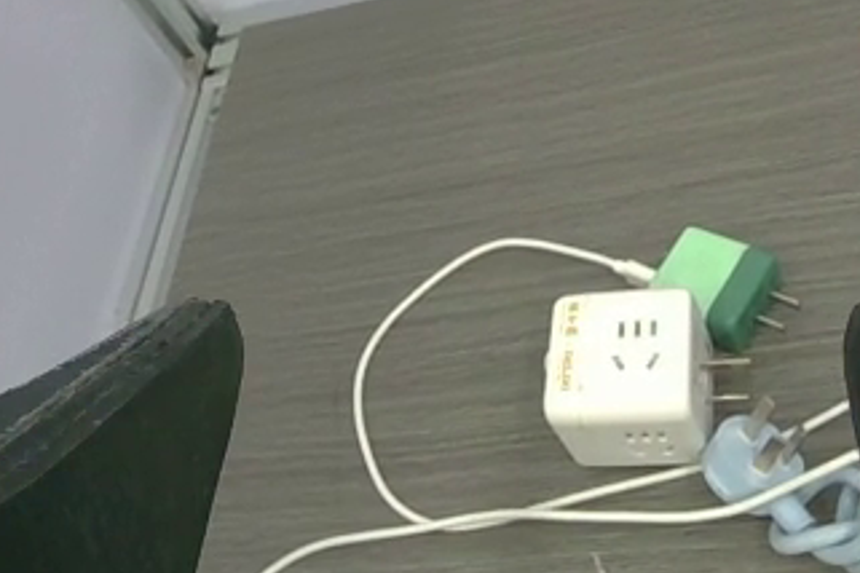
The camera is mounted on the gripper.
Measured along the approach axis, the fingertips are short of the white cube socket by 12.0 cm.
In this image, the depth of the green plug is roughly 44.3 cm.
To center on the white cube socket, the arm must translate right.
